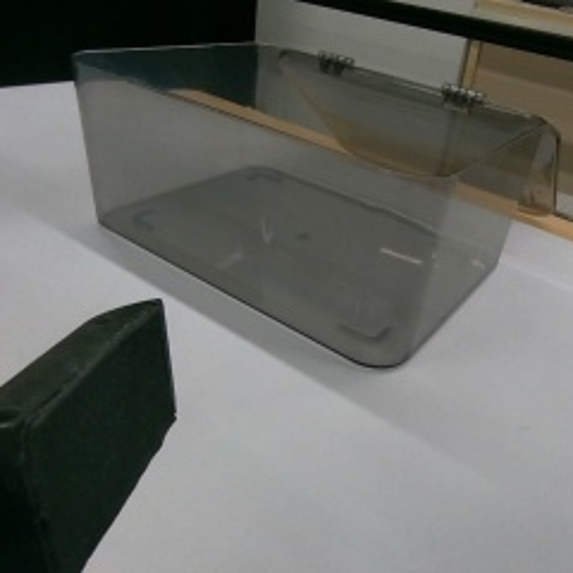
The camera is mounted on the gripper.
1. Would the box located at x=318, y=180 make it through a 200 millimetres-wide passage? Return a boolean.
false
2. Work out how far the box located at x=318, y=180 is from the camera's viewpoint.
21.4 centimetres
